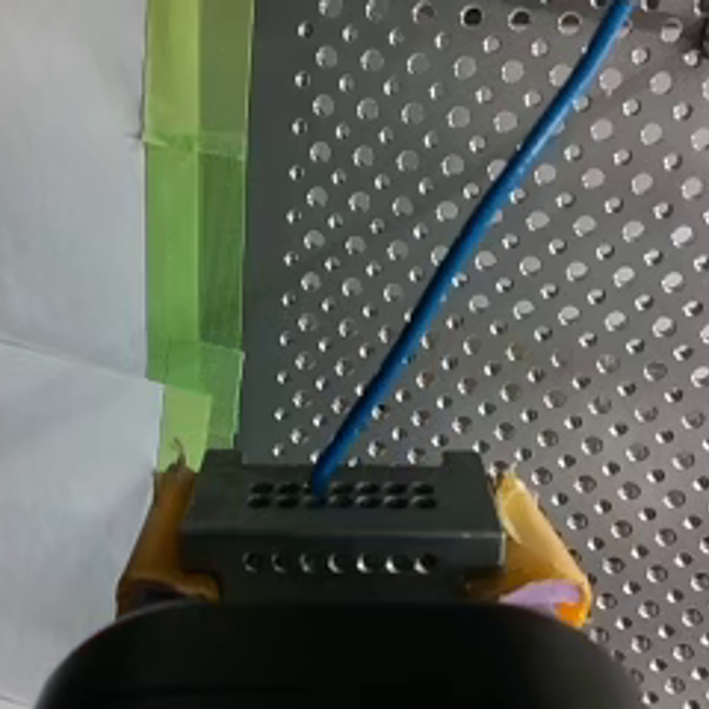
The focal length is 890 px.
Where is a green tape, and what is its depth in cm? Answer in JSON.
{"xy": [214, 36], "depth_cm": 39.7}
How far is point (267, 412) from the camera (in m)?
0.45
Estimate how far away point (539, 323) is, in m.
0.40
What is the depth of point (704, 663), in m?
0.44
